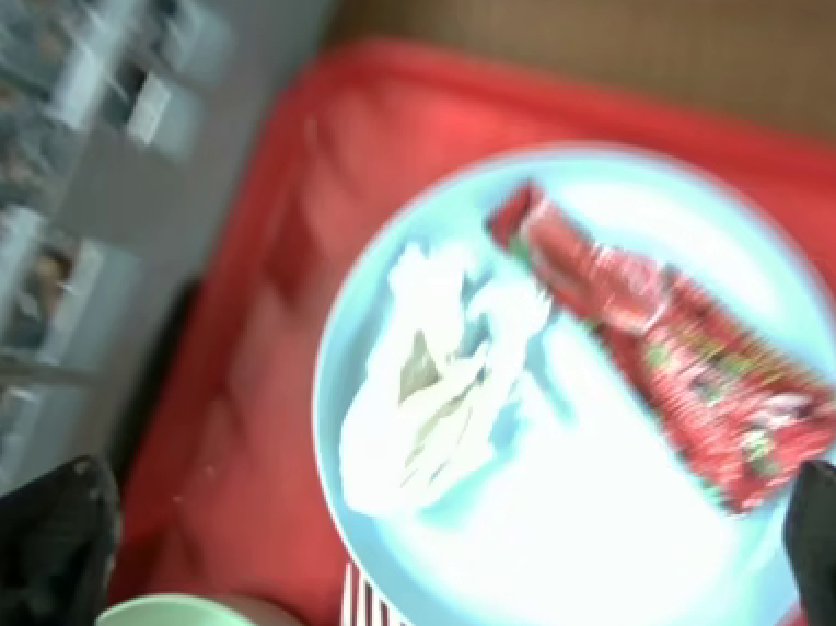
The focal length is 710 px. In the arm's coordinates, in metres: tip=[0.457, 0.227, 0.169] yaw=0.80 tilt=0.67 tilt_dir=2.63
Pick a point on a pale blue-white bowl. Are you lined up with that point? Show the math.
Pale blue-white bowl: pixel (581, 537)
Where the gripper would land if lowered straight down: (547, 429)
Gap right in the picture: about 0.011 m
Gap up in the picture: about -0.037 m
Picture right, in the arm's axes = (cos(yaw), sin(yaw)) = (cos(0.80), sin(0.80)) = (0.697, 0.717)
Picture up, in the arm's axes = (-sin(yaw), cos(yaw)) = (-0.717, 0.697)
Move = gap right * picture right + gap up * picture up = 0.011 * (0.697, 0.717) + (-0.037) * (-0.717, 0.697) = (0.034, -0.018) m
Goal = tip + move = (0.457, 0.227) + (0.034, -0.018) = (0.491, 0.209) m
Distance to move = sqrt(0.034^2 + (-0.018)^2) = 0.038 m
Lined up (within 0.02 m)? 0.038 >= 0.02, so no
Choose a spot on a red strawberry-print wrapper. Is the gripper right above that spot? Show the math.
Red strawberry-print wrapper: pixel (751, 416)
Where the gripper would land if lowered straight down: (547, 429)
Gap right in the picture: about 0.067 m
Gap up in the picture: about 0.005 m
Picture right, in the arm's axes = (cos(yaw), sin(yaw)) = (cos(0.80), sin(0.80)) = (0.697, 0.717)
Picture up, in the arm's axes = (-sin(yaw), cos(yaw)) = (-0.717, 0.697)
Move = gap right * picture right + gap up * picture up = 0.067 * (0.697, 0.717) + 0.005 * (-0.717, 0.697) = (0.043, 0.052) m
Goal = tip + move = (0.457, 0.227) + (0.043, 0.052) = (0.500, 0.279) m
Distance to move = sqrt(0.043^2 + 0.052^2) = 0.067 m
Lined up (within 0.02 m)? 0.067 >= 0.02, so no
